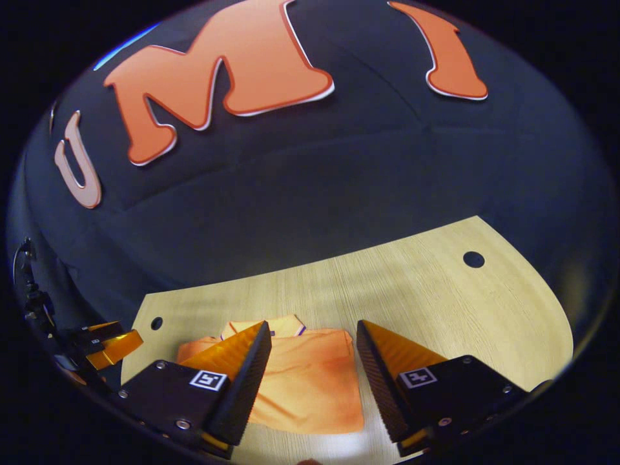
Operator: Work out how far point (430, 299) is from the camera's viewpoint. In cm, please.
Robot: About 29.6cm
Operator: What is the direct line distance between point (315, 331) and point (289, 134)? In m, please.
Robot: About 0.344m
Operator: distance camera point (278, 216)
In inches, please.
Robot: About 14.4in
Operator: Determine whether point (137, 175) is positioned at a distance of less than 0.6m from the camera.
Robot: Yes
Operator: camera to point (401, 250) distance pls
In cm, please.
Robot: About 41.4cm
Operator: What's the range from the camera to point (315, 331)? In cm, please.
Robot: About 30.3cm
